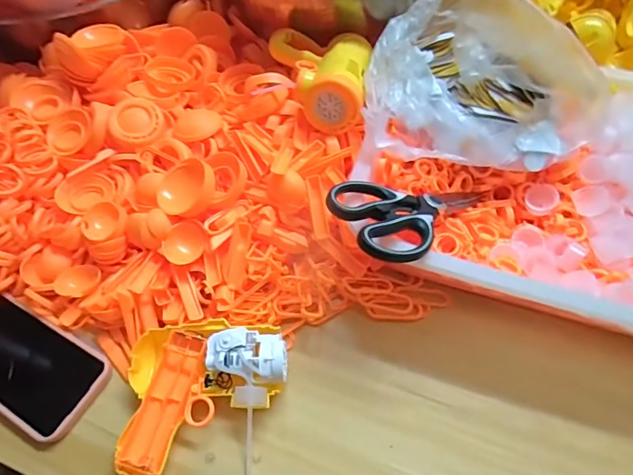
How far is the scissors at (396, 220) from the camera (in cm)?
39.0
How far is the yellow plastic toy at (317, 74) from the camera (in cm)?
46.1
